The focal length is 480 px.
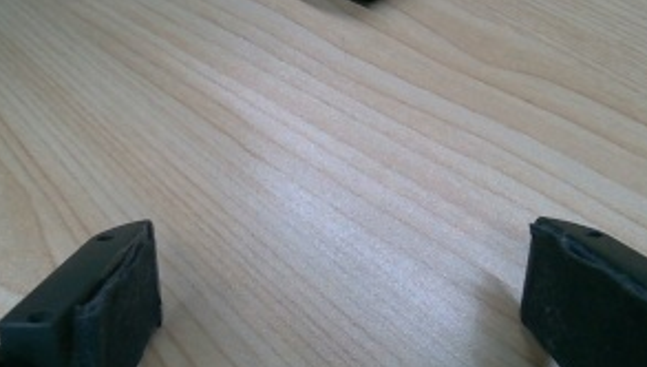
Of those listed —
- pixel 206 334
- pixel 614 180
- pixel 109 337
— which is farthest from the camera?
pixel 614 180

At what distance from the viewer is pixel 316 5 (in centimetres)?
15.6

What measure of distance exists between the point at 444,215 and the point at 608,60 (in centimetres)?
7.7

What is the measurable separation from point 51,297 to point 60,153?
0.240 ft

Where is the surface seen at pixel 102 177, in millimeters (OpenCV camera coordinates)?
(-55, -1, 118)

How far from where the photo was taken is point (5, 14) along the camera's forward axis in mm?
148

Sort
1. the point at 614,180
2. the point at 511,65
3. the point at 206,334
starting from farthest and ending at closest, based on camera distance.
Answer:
the point at 511,65 > the point at 614,180 > the point at 206,334

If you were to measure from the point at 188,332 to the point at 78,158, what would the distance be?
0.056 meters

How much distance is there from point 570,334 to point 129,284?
0.230 feet

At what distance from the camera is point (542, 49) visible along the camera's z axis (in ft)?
0.488

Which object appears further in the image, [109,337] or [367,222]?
[367,222]

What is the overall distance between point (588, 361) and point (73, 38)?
0.502ft

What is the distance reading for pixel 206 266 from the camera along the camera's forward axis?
0.107 m

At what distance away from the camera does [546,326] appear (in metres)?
0.084

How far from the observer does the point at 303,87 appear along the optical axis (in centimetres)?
13.7

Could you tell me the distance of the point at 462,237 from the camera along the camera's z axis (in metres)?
0.114

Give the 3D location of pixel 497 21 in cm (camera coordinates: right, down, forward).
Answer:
(5.4, -5.0, 15.5)

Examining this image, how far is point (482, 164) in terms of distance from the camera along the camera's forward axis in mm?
125

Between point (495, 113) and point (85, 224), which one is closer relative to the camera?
point (85, 224)

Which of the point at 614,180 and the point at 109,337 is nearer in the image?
the point at 109,337

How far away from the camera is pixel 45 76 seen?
0.135 metres

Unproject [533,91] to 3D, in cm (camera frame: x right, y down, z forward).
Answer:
(5.9, -2.6, 14.0)

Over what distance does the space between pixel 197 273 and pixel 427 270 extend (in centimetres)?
5.2
